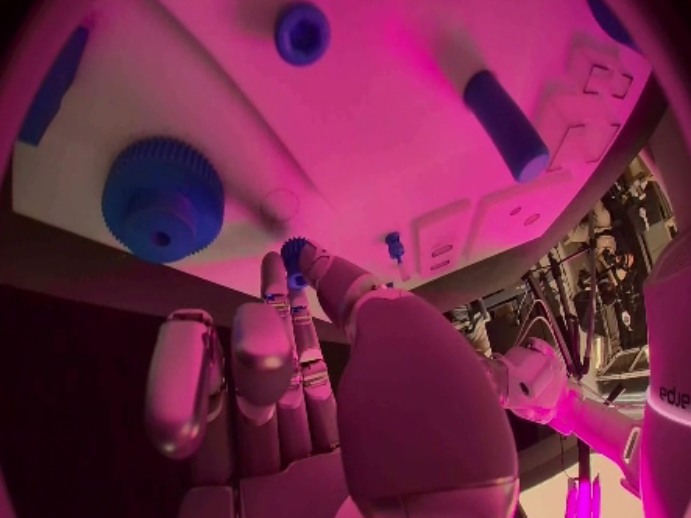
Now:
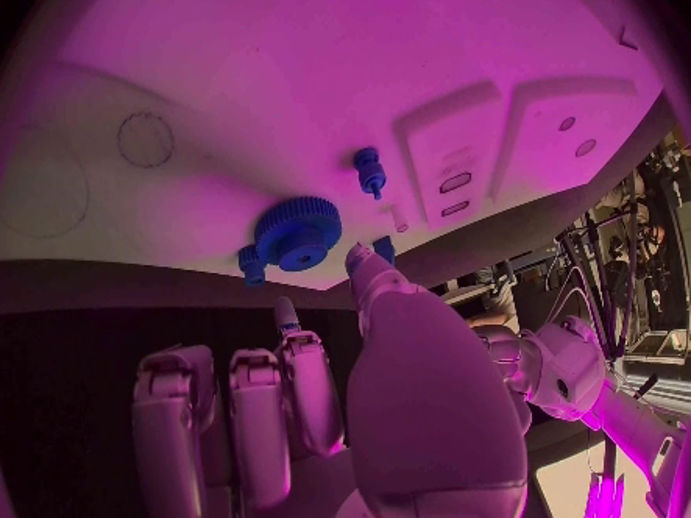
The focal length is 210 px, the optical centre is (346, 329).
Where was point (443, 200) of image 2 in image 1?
[433, 261]
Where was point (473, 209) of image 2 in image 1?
[452, 264]
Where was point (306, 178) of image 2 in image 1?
[356, 246]
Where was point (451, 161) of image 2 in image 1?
[441, 239]
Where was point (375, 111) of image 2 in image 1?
[404, 215]
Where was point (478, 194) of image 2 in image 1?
[456, 255]
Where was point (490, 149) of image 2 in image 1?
[465, 230]
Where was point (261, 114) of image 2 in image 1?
[349, 211]
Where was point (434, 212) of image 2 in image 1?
[426, 268]
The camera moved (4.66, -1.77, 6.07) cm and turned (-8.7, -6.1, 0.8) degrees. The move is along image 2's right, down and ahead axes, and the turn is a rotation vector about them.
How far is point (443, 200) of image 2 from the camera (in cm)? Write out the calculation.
In image 1: (433, 261)
Lens distortion: too large to triangulate
Estimated depth: about 13.9 cm
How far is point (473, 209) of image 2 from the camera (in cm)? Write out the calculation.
In image 1: (452, 264)
Lens distortion: too large to triangulate
Estimated depth: about 16.1 cm
